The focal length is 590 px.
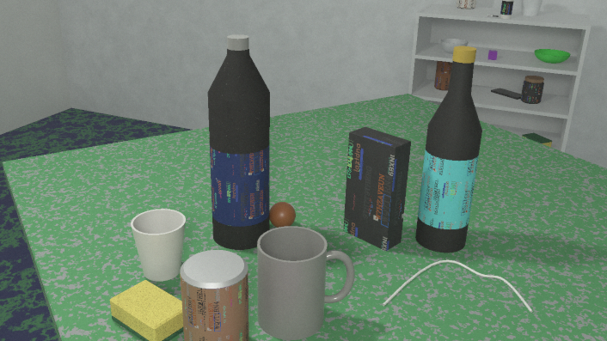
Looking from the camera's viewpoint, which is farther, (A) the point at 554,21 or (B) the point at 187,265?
(A) the point at 554,21

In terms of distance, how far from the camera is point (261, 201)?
2.851ft

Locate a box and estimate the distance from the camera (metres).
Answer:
(376, 186), 0.870 metres

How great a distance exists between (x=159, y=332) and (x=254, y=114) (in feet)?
1.016

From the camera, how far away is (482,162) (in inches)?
48.07

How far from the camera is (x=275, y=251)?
73.9cm

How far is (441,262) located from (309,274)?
275 millimetres

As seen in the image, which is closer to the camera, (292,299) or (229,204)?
(292,299)

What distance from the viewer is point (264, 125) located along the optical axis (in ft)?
2.713

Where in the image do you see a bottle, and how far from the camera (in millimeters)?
(239,149), 818 millimeters

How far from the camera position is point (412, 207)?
102.8 cm

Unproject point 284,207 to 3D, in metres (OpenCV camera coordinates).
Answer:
(-0.031, 0.058, 0.927)

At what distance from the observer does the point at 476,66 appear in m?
2.689

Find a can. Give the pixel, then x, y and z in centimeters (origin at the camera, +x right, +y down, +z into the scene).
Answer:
(215,305), at (-9.3, 14.2, 62.1)

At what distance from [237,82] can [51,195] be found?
0.460m

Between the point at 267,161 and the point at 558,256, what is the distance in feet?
1.498

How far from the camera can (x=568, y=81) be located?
256.4 cm

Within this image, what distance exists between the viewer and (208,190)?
106.8 cm

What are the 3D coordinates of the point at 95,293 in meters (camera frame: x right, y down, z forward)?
(-0.275, 0.162, 0.774)
